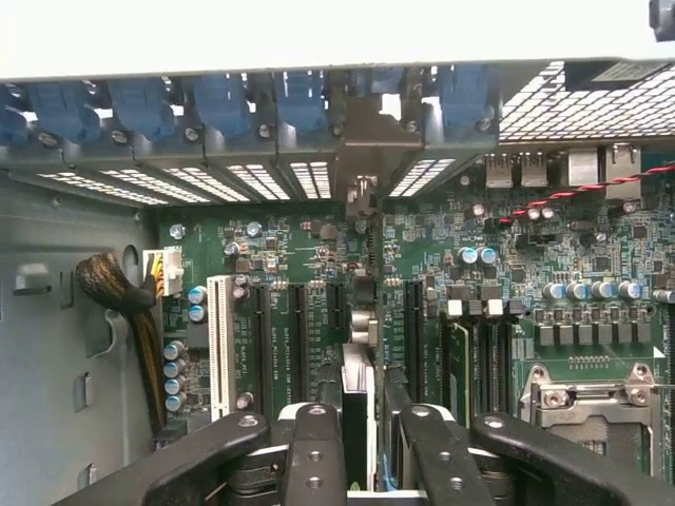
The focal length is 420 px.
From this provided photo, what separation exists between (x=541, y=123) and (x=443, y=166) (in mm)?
56

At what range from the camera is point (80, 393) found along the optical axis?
166mm

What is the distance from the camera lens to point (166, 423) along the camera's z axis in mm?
222

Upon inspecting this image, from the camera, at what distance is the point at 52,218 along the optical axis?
152 millimetres

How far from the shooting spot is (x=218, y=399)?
211mm

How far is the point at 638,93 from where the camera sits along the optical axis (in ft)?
0.438

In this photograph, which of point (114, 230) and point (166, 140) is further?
point (114, 230)

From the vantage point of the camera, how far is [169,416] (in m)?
0.223

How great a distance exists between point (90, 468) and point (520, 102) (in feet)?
0.717

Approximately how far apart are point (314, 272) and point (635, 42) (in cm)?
17.0

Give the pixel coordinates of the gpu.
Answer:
(359,401)

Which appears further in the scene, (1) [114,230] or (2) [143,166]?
(1) [114,230]

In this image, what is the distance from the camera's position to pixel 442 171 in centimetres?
14.9

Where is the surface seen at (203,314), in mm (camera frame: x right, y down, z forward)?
(-69, 29, 216)

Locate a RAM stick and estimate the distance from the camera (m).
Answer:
[459, 370], 0.198 m

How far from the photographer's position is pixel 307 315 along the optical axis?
223 mm

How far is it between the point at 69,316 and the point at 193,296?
0.063m

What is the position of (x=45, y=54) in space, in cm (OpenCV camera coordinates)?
(-5.2, -3.7, 7.4)

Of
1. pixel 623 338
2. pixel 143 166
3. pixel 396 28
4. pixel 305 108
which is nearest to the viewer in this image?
pixel 396 28
